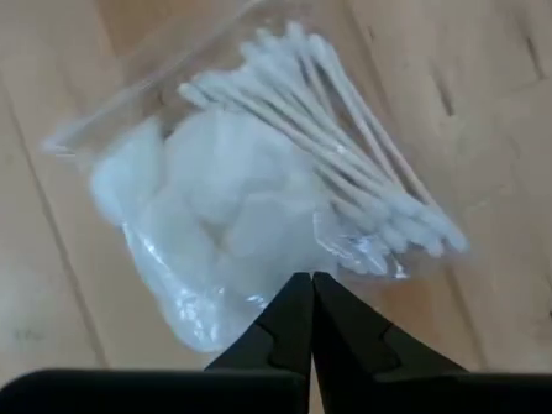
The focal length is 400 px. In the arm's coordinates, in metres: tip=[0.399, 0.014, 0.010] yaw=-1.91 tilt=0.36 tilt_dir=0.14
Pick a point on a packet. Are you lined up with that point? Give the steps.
Packet: pixel (296, 258)
Where the gripper would land: (316, 275)
Offset right in the picture ≈ -0.005 m
Offset up in the picture ≈ 0.007 m
Picture right, in the arm's axes = (cos(yaw), sin(yaw)) = (cos(-1.91), sin(-1.91)) = (-0.333, -0.943)
Picture up, in the arm's axes = (-sin(yaw), cos(yaw)) = (0.943, -0.333)
Move = offset right × picture right + offset up × picture up = -0.005 × (-0.333, -0.943) + 0.007 × (0.943, -0.333) = (0.008, 0.002) m
Goal = tip + move = (0.399, 0.014) + (0.008, 0.002) = (0.407, 0.016) m
Distance to move = √(0.008² + 0.002²) = 0.008 m
Lined up (within 0.02 m)? 0.008 < 0.02, so yes
